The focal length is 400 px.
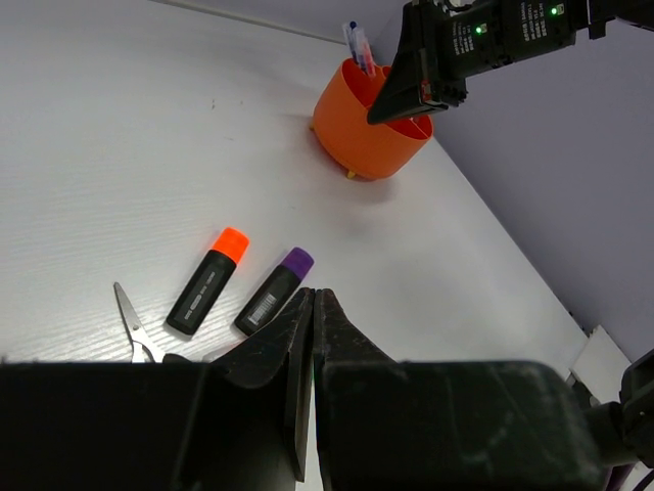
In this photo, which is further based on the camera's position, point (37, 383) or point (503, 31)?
point (503, 31)

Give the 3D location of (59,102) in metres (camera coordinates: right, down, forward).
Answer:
(-0.242, -0.133, 0.353)

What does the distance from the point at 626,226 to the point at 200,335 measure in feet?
2.246

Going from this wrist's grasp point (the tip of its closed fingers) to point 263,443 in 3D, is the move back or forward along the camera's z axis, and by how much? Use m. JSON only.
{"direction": "back", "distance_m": 0.090}

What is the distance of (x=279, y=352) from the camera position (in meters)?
0.086

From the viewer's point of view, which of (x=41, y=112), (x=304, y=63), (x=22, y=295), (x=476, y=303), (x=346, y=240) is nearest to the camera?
(x=22, y=295)

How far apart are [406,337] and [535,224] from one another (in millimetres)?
460

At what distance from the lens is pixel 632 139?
620 millimetres

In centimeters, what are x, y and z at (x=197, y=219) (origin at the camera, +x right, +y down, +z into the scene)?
(-12.0, -2.9, 36.3)

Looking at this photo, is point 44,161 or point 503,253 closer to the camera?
point 44,161

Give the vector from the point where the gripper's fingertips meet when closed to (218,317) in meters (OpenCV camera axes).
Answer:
(-0.084, 0.037, 0.171)

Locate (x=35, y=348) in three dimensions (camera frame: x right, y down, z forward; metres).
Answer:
(-0.181, 0.060, 0.243)

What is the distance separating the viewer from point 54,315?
0.849ft

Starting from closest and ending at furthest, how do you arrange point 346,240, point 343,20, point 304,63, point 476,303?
point 346,240 < point 476,303 < point 304,63 < point 343,20

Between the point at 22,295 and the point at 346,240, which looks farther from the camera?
the point at 346,240

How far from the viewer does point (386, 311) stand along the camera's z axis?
43.1cm

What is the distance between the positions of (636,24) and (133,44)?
0.479m

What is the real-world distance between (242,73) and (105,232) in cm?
32.9

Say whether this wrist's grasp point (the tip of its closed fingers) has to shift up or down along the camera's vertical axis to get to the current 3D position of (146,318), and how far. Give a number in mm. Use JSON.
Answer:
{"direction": "down", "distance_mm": 33}

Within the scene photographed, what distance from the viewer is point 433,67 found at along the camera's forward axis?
0.366 m

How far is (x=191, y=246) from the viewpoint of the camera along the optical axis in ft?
1.131

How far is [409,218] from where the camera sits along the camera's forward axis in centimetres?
56.2

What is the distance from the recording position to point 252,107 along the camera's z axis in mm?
508

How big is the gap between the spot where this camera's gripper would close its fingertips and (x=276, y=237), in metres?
0.261

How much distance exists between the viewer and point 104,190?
0.329m

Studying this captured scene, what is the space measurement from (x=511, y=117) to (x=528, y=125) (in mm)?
36

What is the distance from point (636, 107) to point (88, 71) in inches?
29.28
